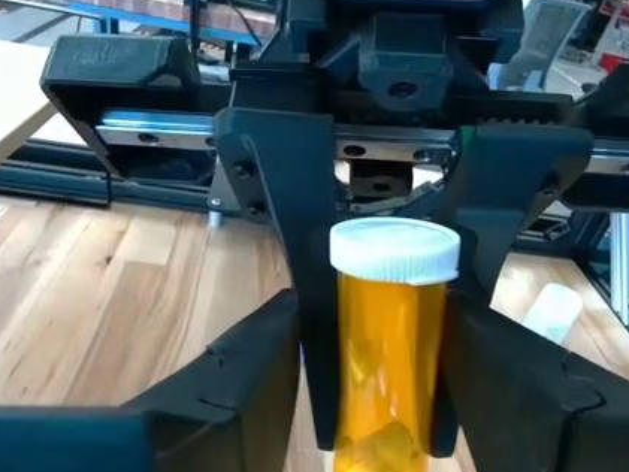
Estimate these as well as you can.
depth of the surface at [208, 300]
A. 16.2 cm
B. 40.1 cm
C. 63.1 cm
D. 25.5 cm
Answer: B
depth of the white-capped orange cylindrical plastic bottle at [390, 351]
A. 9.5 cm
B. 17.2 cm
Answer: A
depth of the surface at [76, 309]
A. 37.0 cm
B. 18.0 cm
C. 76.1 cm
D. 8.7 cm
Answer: A
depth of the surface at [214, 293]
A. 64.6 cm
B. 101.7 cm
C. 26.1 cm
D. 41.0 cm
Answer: D
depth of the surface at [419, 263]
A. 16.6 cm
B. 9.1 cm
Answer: B
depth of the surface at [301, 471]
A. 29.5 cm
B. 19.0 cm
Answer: A
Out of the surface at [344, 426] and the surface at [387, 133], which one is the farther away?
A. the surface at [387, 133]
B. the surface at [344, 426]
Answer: A
